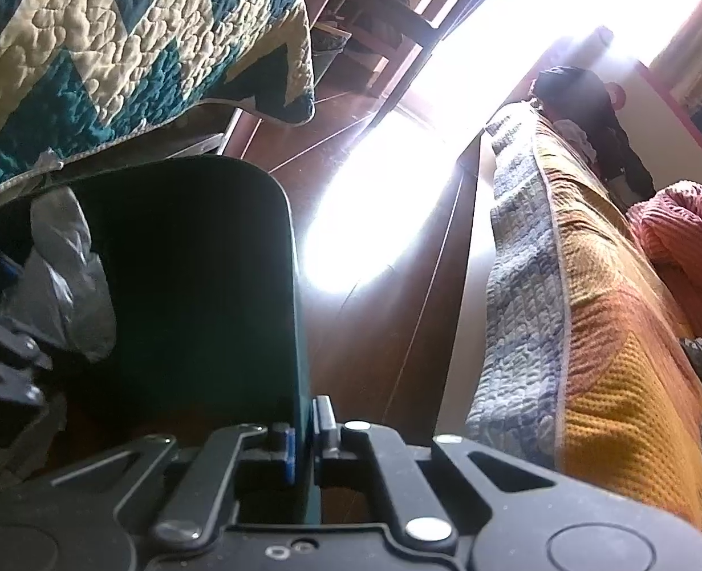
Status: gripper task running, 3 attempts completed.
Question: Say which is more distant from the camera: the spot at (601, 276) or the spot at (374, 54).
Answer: The spot at (374, 54).

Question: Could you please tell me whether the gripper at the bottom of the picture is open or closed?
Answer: The gripper looks closed, or nearly so, on the rim of the container.

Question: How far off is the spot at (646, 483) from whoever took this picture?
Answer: Roughly 17.0 centimetres.

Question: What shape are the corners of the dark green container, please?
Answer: Rounded

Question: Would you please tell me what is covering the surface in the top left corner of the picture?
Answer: A teal and cream quilt

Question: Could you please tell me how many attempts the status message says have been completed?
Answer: The status message says 3 attempts have been completed.

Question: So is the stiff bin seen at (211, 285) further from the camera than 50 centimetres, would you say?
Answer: No.

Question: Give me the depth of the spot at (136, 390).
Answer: Roughly 23.1 centimetres.

